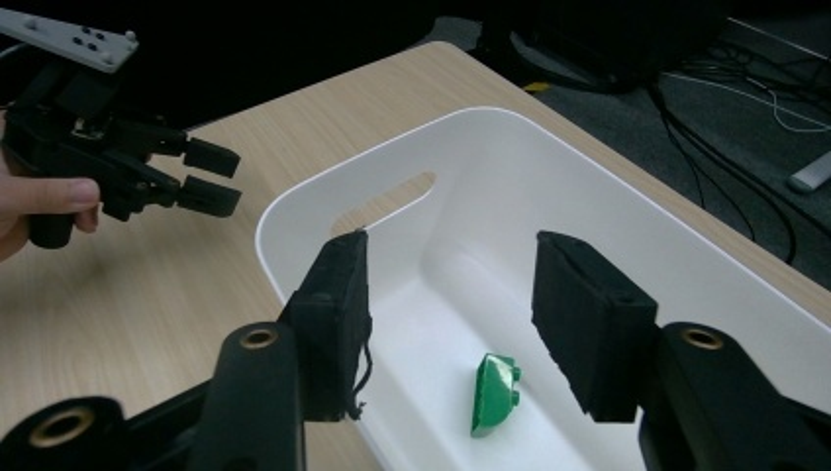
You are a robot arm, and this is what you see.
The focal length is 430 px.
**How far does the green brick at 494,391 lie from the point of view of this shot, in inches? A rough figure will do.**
11 inches

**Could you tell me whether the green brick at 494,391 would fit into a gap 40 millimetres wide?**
yes

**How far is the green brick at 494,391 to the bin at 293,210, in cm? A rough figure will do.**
17 centimetres

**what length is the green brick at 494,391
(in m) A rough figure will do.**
0.05 metres

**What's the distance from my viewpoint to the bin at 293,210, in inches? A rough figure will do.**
9 inches

